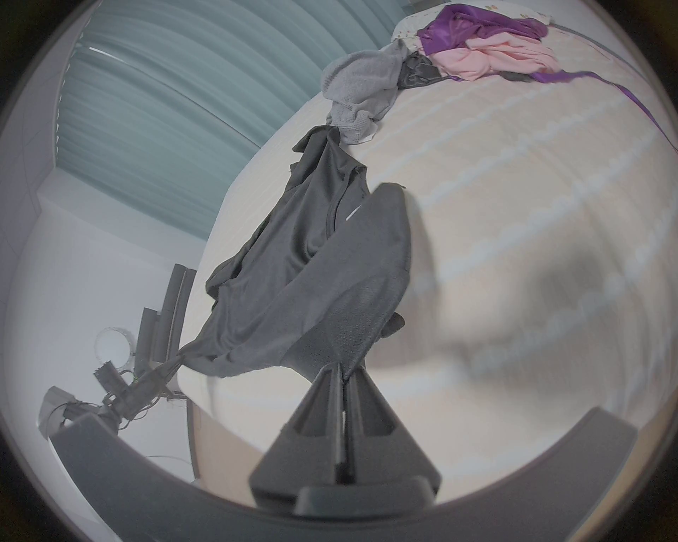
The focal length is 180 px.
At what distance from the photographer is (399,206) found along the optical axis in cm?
16.7

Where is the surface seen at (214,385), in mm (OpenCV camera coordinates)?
(-295, 271, 337)

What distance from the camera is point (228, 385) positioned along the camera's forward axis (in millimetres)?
293

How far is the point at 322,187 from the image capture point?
0.270 m

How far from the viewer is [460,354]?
11.0 centimetres

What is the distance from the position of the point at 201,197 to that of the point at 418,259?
7.442ft

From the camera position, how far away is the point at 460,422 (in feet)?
0.297

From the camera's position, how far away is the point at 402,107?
0.810 ft

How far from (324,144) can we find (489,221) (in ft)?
0.937

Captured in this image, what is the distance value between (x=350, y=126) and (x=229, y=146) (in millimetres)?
1602

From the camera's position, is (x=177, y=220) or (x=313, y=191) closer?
(x=313, y=191)

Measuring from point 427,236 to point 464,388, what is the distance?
12.7 centimetres

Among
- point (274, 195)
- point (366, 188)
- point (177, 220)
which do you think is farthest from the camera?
point (177, 220)

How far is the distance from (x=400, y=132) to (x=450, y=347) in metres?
0.287

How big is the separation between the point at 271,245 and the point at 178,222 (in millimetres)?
2483

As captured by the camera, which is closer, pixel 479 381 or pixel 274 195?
pixel 479 381

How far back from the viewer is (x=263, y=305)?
281 mm

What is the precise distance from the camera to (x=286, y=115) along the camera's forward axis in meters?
1.103

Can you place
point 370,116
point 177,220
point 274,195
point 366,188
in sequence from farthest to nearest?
point 177,220
point 274,195
point 370,116
point 366,188

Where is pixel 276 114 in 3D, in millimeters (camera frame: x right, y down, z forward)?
(-478, -1199, 1083)

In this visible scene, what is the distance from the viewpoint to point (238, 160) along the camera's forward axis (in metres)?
1.357

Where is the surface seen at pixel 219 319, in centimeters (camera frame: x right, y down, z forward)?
(-28.0, 11.4, 37.6)

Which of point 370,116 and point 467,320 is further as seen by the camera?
point 370,116
